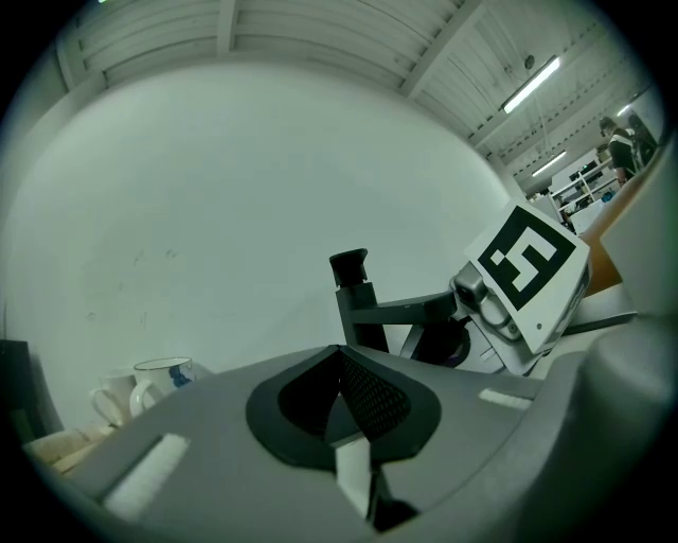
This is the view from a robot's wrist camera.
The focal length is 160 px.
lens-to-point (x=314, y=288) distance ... 9.9 inches.
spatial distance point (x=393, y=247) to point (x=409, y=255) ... 1.9 inches.
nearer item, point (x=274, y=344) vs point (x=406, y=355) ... Point (x=406, y=355).
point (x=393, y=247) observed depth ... 13.4 inches.
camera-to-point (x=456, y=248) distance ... 17.5 inches.
